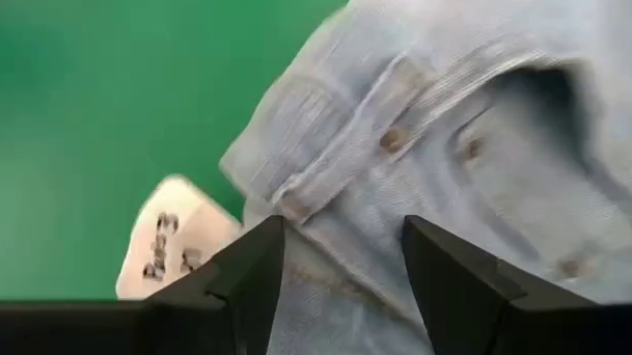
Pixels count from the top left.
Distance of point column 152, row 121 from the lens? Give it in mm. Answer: 157 millimetres
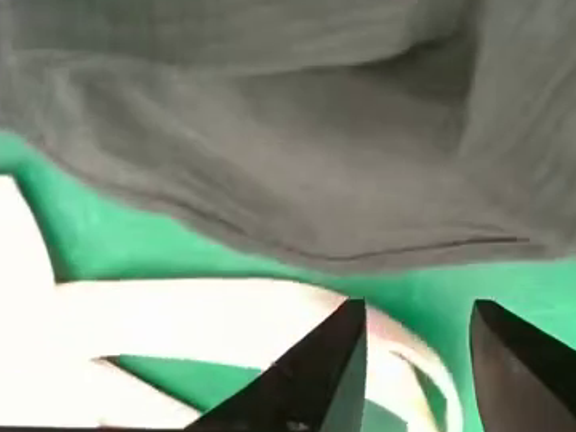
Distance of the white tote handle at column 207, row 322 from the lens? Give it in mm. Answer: 234 millimetres
